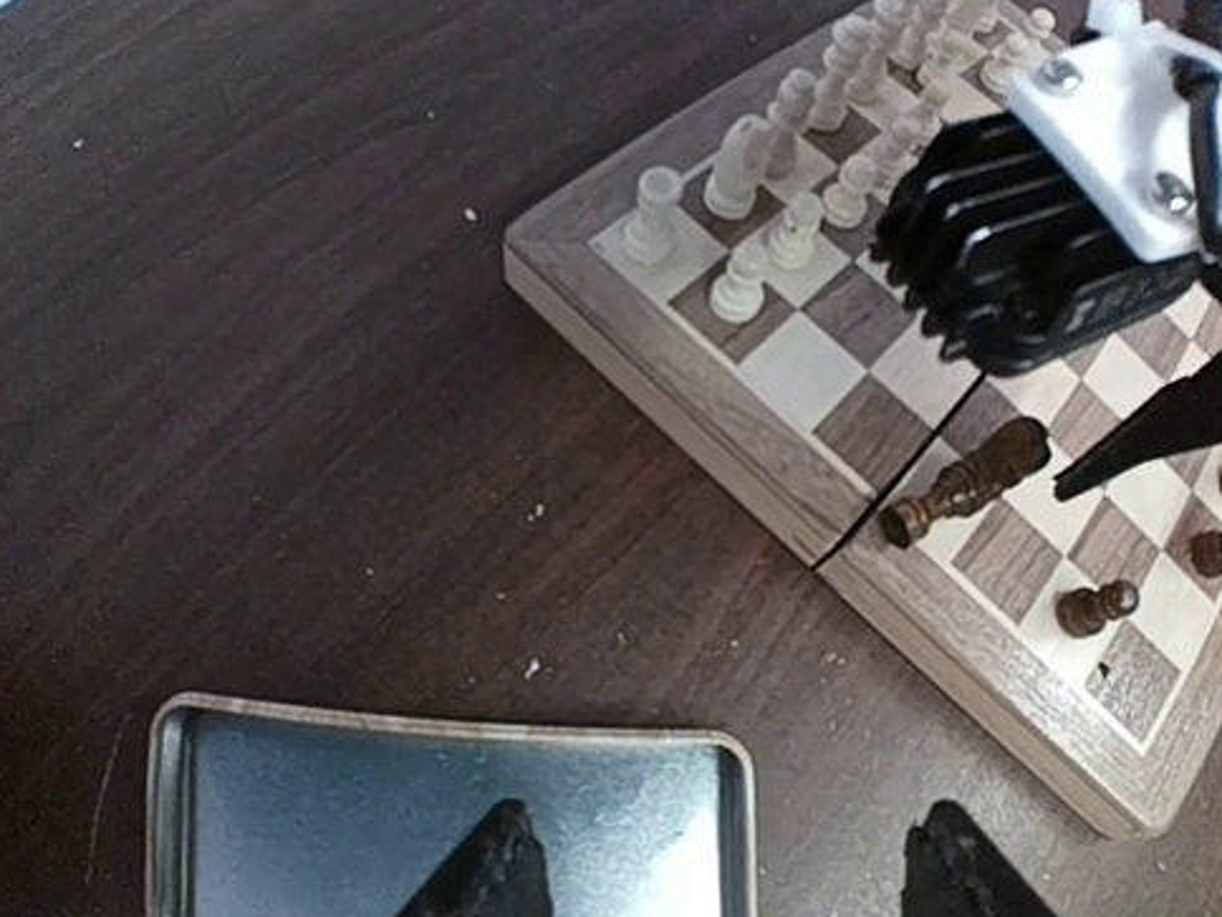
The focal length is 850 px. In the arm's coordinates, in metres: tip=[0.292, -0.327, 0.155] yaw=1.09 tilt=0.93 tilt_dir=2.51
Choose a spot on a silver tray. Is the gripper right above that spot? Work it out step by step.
Silver tray: pixel (296, 819)
Going straight down, the gripper lands at: (627, 827)
Offset right in the image ≈ -0.093 m
Offset up in the image ≈ -0.007 m
Image right, in the arm's axes = (cos(yaw), sin(yaw)) = (cos(1.09), sin(1.09)) = (0.462, 0.887)
Image up, in the arm's axes = (-sin(yaw), cos(yaw)) = (-0.887, 0.462)
Move = offset right * image right + offset up * image up = -0.093 * (0.462, 0.887) + (-0.007) * (-0.887, 0.462) = (-0.037, -0.086) m
Target = tip + move = (0.292, -0.327) + (-0.037, -0.086) = (0.255, -0.413) m
Distance to move = sqrt((-0.037)^2 + (-0.086)^2) = 0.094 m
Lined up (within 0.02 m)? 0.094 >= 0.02, so no
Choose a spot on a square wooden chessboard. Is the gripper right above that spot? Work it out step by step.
Square wooden chessboard: pixel (816, 405)
Going straight down, the gripper lands at: (627, 827)
Offset right in the image ≈ 0.050 m
Offset up in the image ≈ 0.124 m
Image right, in the arm's axes = (cos(yaw), sin(yaw)) = (cos(1.09), sin(1.09)) = (0.462, 0.887)
Image up, in the arm's axes = (-sin(yaw), cos(yaw)) = (-0.887, 0.462)
Move = offset right * image right + offset up * image up = 0.050 * (0.462, 0.887) + 0.124 * (-0.887, 0.462) = (-0.087, 0.102) m
Target = tip + move = (0.292, -0.327) + (-0.087, 0.102) = (0.205, -0.225) m
Distance to move = sqrt((-0.087)^2 + 0.102^2) = 0.134 m
Lined up (within 0.02 m)? 0.134 >= 0.02, so no
